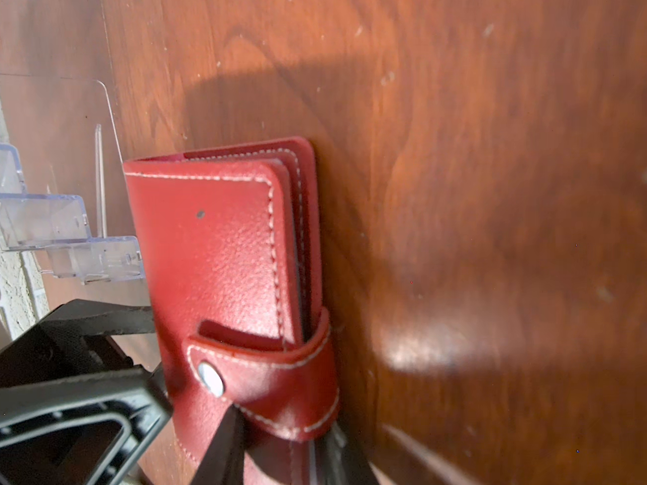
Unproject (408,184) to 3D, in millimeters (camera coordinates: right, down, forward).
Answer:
(17, -11, 70)

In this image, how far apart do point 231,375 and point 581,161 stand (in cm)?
7.9

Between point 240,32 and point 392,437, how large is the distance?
0.360 feet

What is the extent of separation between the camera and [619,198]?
0.052m

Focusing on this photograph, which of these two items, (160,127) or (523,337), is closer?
(523,337)

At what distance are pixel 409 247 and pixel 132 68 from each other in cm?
14.4

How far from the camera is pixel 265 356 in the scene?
2.93 inches

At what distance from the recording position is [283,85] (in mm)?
86

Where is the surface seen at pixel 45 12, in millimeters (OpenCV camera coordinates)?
(-198, -154, 209)

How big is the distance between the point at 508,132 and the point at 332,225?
0.135 ft

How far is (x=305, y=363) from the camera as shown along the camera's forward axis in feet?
0.240

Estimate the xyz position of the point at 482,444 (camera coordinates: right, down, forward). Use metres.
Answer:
(0.031, 0.038, 0.073)

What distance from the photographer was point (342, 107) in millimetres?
76

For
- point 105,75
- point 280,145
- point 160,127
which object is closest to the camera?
point 280,145

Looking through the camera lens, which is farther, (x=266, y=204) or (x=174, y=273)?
(x=174, y=273)

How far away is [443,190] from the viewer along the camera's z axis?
6.6cm

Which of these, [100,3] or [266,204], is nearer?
[266,204]

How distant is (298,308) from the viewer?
0.237ft

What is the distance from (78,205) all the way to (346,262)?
15.1 centimetres

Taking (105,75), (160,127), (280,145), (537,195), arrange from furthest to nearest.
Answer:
(105,75) → (160,127) → (280,145) → (537,195)

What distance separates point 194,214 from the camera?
7.7 cm

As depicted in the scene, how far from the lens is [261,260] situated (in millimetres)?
70

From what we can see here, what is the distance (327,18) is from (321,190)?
3.6 centimetres
